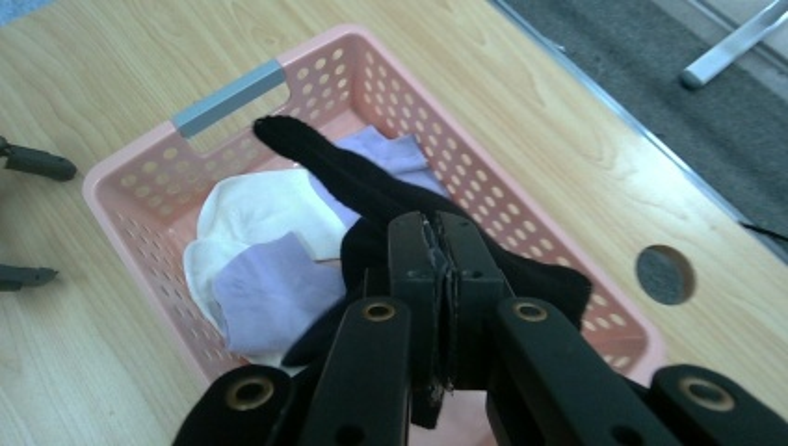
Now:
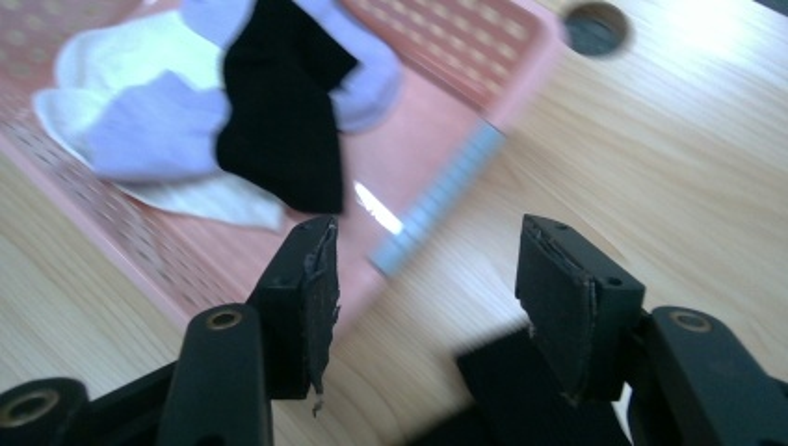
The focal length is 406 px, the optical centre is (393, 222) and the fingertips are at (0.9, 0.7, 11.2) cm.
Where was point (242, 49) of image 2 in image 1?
[360, 236]
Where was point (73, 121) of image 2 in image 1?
[204, 270]
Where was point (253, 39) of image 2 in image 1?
[371, 229]
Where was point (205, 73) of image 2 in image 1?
[322, 240]
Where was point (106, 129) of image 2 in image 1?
[234, 288]
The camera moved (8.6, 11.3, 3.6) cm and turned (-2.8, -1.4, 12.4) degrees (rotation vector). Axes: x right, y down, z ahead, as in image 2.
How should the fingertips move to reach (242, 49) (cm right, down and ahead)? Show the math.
In image 1: (360, 236)
Lens distortion: small
Corrected for the turn = (360, 236) rotated by (2.8, 1.4, -12.4) degrees = (372, 222)
Shift in y = 222 - 49 = 173 px
Pixels from centre = 222 - 222 = 0 px
Depth = (focal length * move down - pixels from centre * move ahead) / shift = (406 * 11.3 - 0 * 3.6) / 173 = (4587.8 - 0) / 173 = 4587.8 / 173 = 26.5 cm
Right of the camera = (x - centre x) * depth / focal length = (242 - 393) * 26.5 / 406 = -9.9 cm
Down from the camera = (y - centre y) * depth / focal length = (49 - 222) * 26.5 / 406 = -11.3 cm
Offset = (right, down, depth) - fingertips = (-9.9, -11.3, 26.5) - (0.9, 0.7, 11.2) = (-10.8, -12.0, 15.3) cm
Between the fingers? no
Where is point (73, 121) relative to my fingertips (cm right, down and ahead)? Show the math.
In image 1: (204, 270)
Lens distortion: small
Corrected for the turn = (204, 270) rotated by (2.8, 1.4, -12.4) degrees = (229, 287)
Shift in y = 287 - 121 = 166 px
Pixels from centre = 287 - 222 = 65 px
Depth = (focal length * move down - pixels from centre * move ahead) / shift = (406 * 11.3 - 65 * 3.6) / 166 = (4587.8 - 234) / 166 = 4353.8 / 166 = 26.2 cm
Right of the camera ≈ -20.9 cm
Down from the camera ≈ -6.6 cm
Offset = (right, down, depth) - fingertips = (-20.9, -6.6, 26.2) - (0.9, 0.7, 11.2) = (-21.8, -7.3, 15.0) cm
Between the fingers? no
